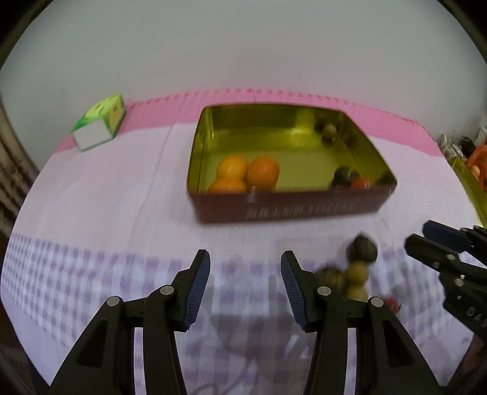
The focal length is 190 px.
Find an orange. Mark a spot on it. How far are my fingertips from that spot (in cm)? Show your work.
Where the fingertips would meet: pixel (243, 254), depth ≈ 13.1 cm
Orange: pixel (262, 174), depth ≈ 18.6 cm
Ahead = object depth - fingertip depth = 18.6 - 13.1 = 5.5 cm
Right of the fingertips ≈ 1.9 cm
Down from the fingertips ≈ -6.5 cm
Total distance = √(ahead² + right² + down²) = √(5.5² + 1.9² + (-6.5)²) = 8.7 cm
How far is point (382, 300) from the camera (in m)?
0.06
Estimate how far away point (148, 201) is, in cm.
20.9
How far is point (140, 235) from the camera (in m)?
0.18
